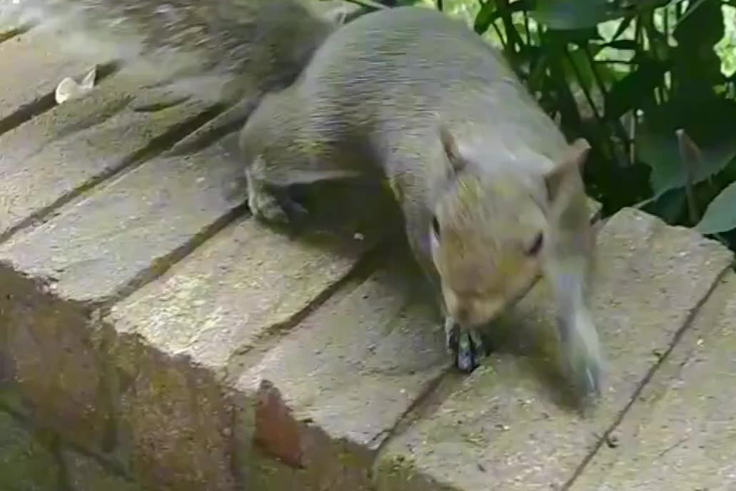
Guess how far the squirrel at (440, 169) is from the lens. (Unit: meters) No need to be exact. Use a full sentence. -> The camera sees the squirrel at (440, 169) at a depth of 0.98 m.
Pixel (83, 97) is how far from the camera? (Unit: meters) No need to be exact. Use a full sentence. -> Along the camera's viewing axis, pixel (83, 97) is 1.18 m out.
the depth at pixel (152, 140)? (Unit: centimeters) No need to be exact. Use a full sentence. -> The distance from the camera to pixel (152, 140) is 115 cm.
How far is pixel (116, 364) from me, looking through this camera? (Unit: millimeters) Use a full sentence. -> In this image, the depth of pixel (116, 364) is roughly 1045 mm.
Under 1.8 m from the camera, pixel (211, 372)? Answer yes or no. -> yes
